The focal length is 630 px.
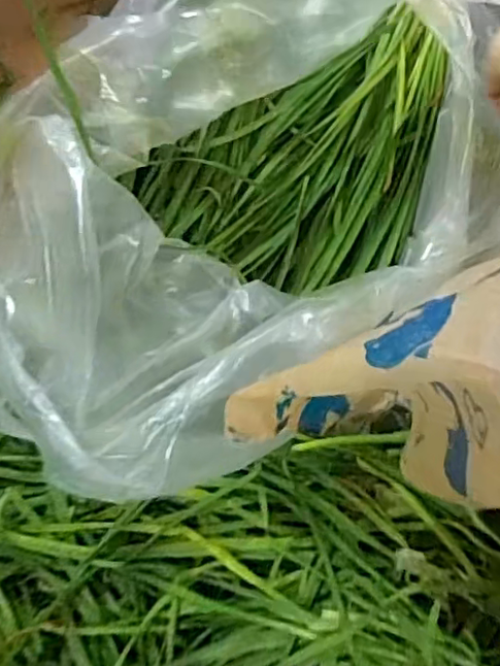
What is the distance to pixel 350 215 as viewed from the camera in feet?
1.977

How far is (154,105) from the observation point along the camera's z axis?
21.04 inches

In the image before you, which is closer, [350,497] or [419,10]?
[350,497]

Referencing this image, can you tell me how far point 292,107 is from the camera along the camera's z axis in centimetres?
59.9

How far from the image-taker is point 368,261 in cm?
60.8

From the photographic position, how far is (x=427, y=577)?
1.345ft

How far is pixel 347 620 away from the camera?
1.428 ft

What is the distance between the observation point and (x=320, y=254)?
602mm

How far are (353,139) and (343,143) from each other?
0.010m

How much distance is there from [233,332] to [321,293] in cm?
8.3

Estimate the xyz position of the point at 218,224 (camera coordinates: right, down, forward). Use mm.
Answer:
(-29, -108, 601)

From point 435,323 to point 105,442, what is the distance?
30.4 centimetres

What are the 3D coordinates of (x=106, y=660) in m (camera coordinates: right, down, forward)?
(-0.107, 0.242, 0.545)

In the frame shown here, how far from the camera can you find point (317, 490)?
0.509m

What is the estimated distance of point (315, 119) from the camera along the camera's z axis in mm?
601

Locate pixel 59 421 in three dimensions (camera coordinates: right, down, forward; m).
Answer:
(-0.125, 0.054, 0.447)

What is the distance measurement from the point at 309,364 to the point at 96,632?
269 mm

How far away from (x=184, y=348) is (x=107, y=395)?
7.1 cm

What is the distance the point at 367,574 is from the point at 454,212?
319mm
